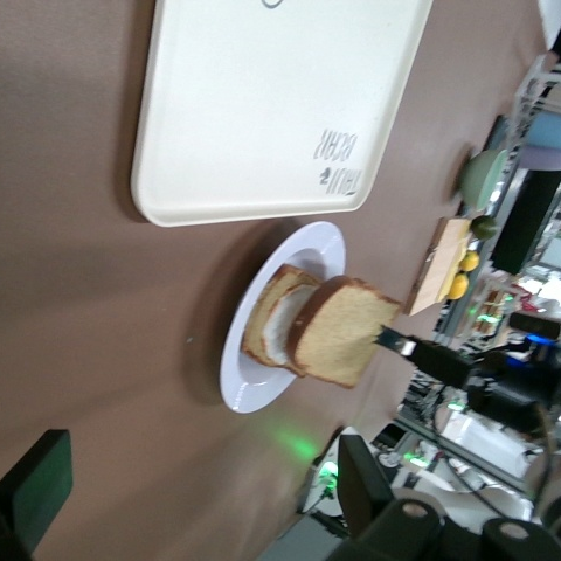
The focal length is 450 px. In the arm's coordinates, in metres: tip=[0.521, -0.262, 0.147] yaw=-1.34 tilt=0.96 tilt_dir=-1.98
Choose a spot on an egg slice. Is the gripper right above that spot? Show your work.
Egg slice: pixel (275, 321)
Spot straight below the gripper: (1, 298)
Offset right in the image ≈ 0.228 m
Offset up in the image ≈ -0.147 m
Image right, in the arm's axes = (cos(yaw), sin(yaw)) = (cos(-1.34), sin(-1.34)) = (0.229, -0.973)
Image up, in the arm's axes = (-sin(yaw), cos(yaw)) = (0.973, 0.229)
Move = offset right · image right + offset up · image up = 0.228 · (0.229, -0.973) + (-0.147) · (0.973, 0.229) = (-0.091, -0.256) m
Target = tip + move = (0.521, -0.262) + (-0.091, -0.256) = (0.430, -0.518) m
Distance to move = √((-0.091)² + (-0.256)²) = 0.272 m
Lined up (within 0.02 m)? 0.272 ≥ 0.02, so no
